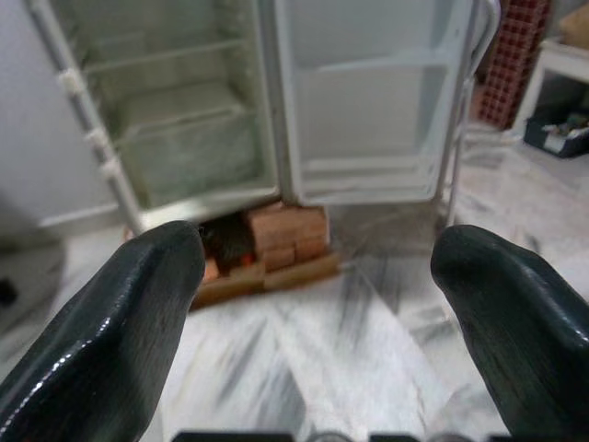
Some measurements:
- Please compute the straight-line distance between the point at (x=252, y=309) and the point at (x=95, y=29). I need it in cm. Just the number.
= 84.8
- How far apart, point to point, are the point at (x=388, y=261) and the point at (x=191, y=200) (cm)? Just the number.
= 61.4
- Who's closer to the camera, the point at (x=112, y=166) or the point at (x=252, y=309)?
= point at (x=112, y=166)
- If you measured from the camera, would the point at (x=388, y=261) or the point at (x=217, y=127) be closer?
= point at (x=217, y=127)
